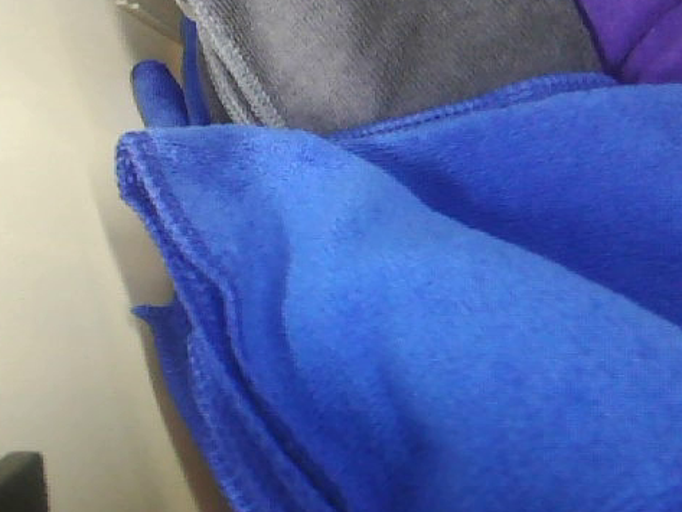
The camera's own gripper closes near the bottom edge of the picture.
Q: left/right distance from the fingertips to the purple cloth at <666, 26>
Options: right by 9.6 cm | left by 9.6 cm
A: right by 9.6 cm
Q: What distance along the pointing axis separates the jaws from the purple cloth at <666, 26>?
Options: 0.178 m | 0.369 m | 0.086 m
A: 0.086 m
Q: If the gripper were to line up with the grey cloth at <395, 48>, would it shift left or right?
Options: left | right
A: right
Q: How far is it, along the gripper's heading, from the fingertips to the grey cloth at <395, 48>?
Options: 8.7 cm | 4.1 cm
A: 8.7 cm
